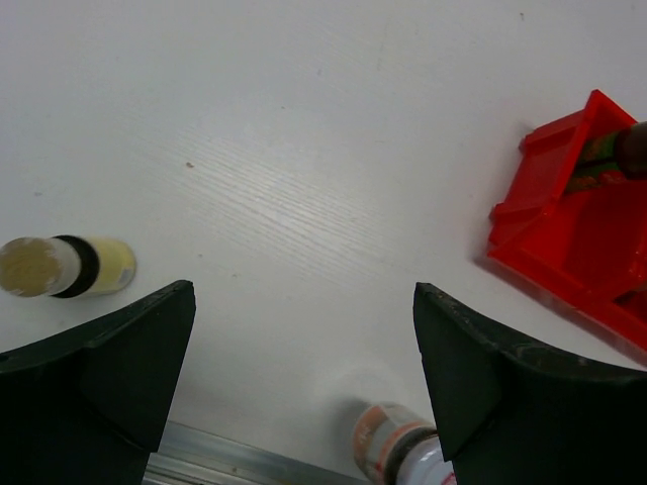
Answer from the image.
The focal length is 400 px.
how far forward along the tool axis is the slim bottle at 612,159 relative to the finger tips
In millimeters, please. 215
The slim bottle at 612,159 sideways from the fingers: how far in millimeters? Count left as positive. -280
